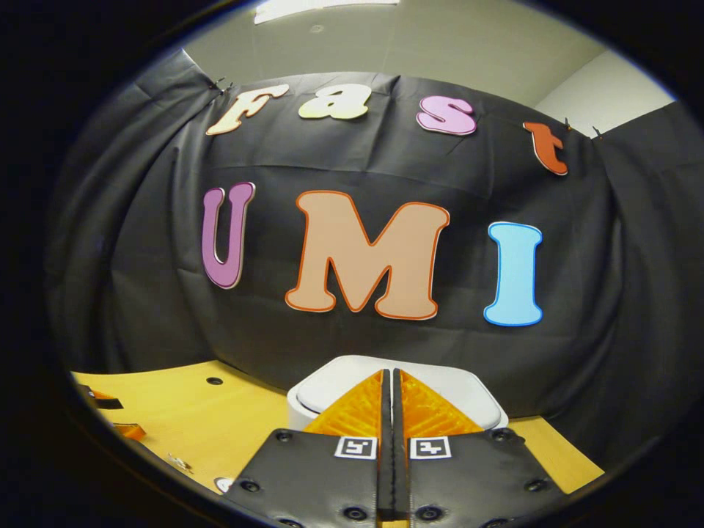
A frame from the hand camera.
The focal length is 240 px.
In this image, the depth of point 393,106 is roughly 56 cm.
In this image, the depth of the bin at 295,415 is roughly 15 cm.
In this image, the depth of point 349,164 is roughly 53 cm.
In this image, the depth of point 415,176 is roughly 51 cm.
